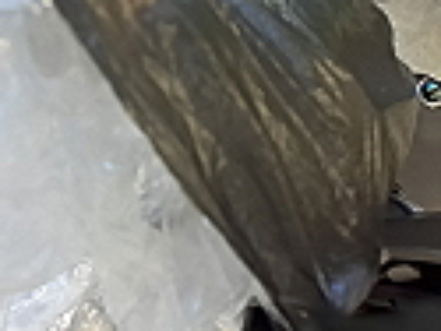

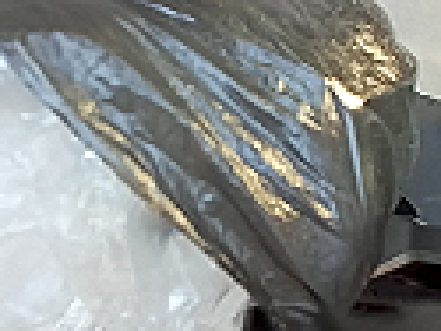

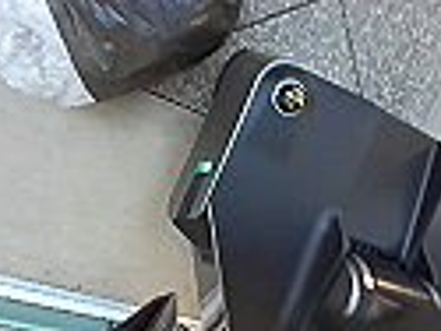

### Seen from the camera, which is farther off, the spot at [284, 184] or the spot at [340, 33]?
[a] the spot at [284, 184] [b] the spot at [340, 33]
[b] the spot at [340, 33]

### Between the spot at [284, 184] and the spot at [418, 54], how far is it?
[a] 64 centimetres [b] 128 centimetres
[a] 64 centimetres

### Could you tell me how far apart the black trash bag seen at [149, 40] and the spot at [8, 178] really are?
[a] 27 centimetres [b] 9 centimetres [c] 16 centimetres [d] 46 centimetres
[d] 46 centimetres

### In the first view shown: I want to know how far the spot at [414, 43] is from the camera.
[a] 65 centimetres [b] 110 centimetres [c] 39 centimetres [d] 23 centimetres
[b] 110 centimetres

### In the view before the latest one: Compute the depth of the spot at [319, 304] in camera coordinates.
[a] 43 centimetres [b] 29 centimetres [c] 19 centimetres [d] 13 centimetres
[d] 13 centimetres

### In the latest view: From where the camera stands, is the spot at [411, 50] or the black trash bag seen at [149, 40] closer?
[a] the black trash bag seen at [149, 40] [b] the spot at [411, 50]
[a] the black trash bag seen at [149, 40]

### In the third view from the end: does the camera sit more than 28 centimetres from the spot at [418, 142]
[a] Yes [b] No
[a] Yes

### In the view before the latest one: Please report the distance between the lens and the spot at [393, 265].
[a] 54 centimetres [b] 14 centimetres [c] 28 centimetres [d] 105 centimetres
[c] 28 centimetres

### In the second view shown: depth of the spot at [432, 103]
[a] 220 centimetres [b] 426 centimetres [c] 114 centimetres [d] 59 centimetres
[d] 59 centimetres

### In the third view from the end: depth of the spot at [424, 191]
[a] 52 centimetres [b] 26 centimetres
[a] 52 centimetres

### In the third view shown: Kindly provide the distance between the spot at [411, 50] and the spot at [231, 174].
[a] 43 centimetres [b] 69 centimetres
[b] 69 centimetres

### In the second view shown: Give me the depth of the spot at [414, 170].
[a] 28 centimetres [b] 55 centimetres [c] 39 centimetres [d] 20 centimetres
[b] 55 centimetres

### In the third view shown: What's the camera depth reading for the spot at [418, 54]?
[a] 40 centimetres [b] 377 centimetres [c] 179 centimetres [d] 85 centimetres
[d] 85 centimetres

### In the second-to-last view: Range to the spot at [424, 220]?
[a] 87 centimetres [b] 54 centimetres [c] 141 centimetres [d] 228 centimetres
[b] 54 centimetres

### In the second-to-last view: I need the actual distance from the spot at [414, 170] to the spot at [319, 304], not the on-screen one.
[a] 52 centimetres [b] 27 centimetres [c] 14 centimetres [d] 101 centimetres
[a] 52 centimetres

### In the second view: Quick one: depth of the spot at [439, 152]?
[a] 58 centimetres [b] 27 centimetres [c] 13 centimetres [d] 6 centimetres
[a] 58 centimetres

